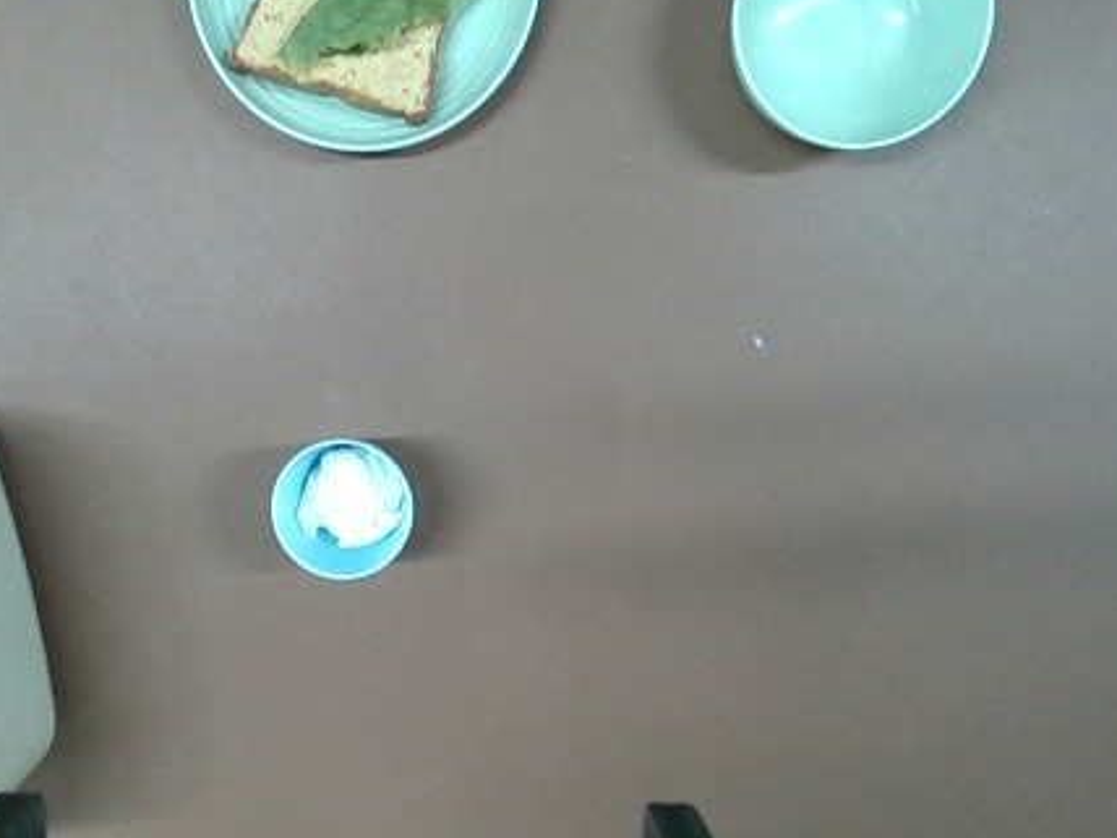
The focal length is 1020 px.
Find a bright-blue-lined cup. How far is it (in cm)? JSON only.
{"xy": [335, 562], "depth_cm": 57.0}
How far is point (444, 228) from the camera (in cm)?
59.7
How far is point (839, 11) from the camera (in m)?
0.559
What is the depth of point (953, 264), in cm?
58.9
